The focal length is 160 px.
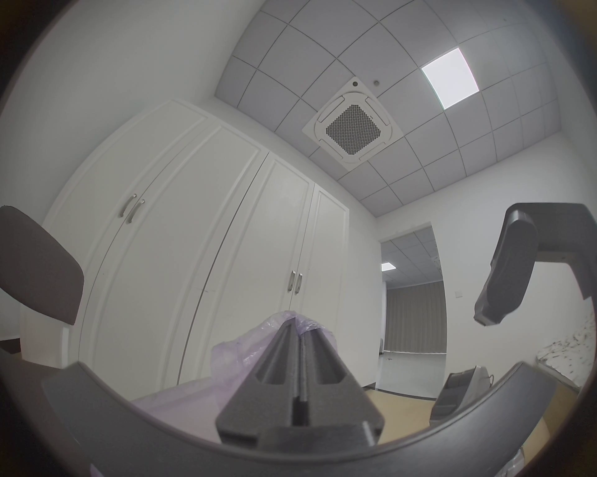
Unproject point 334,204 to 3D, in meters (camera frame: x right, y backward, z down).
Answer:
(0.275, -1.217, -0.265)

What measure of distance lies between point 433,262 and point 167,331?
225.57 inches

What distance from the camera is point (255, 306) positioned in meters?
0.65

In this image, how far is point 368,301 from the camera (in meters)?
2.08

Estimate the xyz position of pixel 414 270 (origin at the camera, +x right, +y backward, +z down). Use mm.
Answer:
(3896, -4634, 1063)

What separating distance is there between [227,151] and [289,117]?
1.43 metres

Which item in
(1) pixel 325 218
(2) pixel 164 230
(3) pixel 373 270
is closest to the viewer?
(2) pixel 164 230

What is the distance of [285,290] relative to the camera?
75.8 centimetres

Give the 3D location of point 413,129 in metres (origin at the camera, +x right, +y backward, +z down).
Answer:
(1.355, -1.421, -1.291)

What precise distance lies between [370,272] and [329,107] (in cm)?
229.2

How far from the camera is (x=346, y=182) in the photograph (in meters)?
2.46

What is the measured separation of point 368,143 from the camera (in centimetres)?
176.0

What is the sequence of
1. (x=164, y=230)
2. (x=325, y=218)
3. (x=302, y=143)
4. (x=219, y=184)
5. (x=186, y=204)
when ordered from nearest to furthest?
(x=164, y=230) → (x=186, y=204) → (x=219, y=184) → (x=325, y=218) → (x=302, y=143)

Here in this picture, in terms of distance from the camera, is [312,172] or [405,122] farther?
[312,172]

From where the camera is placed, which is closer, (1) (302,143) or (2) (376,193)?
(1) (302,143)

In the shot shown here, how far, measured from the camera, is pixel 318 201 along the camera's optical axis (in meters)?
1.11

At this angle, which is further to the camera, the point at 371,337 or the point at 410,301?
the point at 410,301

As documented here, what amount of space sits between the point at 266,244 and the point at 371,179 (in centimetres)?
218.4

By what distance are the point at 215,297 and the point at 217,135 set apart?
0.86m

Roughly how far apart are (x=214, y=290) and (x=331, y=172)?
7.661ft

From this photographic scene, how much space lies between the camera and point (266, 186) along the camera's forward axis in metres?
0.88

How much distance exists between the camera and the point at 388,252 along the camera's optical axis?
3.99 metres

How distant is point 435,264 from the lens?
3.98m
